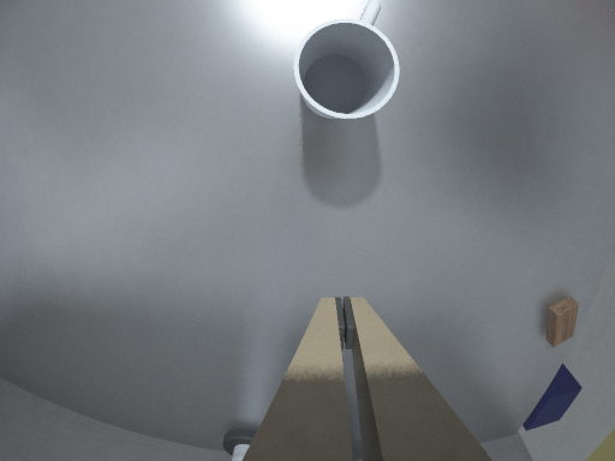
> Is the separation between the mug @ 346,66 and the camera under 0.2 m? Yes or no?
No
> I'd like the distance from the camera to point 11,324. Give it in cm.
About 40 cm.
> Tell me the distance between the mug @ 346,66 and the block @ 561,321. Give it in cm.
The distance is about 45 cm.
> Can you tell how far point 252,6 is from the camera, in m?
Point 252,6 sits about 0.25 m away.
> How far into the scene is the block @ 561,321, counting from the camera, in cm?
I'd estimate 34 cm.
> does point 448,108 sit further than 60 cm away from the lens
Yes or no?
No
